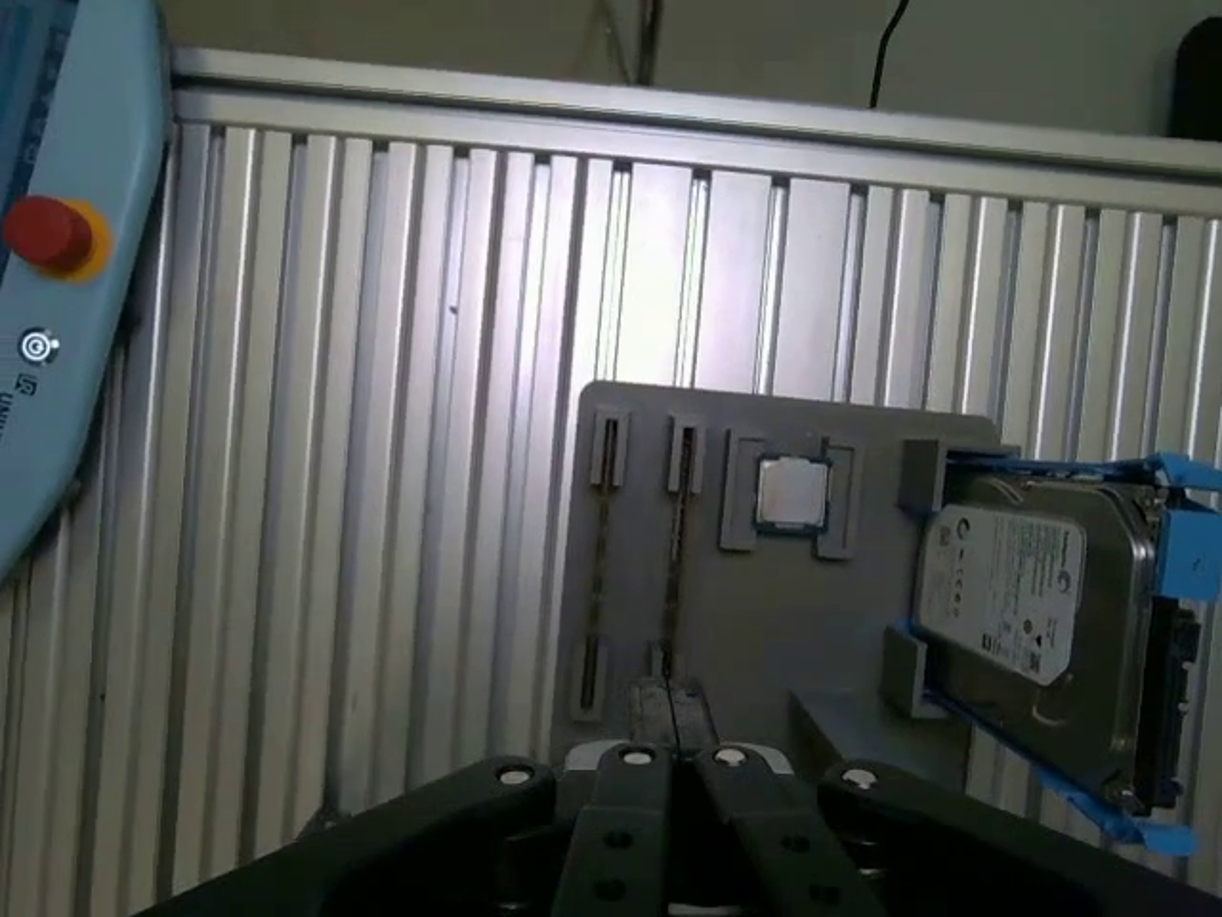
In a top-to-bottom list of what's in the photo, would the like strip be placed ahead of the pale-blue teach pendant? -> No.
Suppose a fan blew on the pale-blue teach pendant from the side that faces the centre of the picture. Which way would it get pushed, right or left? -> Left.
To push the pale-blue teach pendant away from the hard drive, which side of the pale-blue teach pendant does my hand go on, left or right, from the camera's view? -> Right.
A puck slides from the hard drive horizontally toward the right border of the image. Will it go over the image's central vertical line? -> No.
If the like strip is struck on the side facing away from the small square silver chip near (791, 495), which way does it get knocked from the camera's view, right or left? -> Right.
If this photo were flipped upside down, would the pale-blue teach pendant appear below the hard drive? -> Yes.
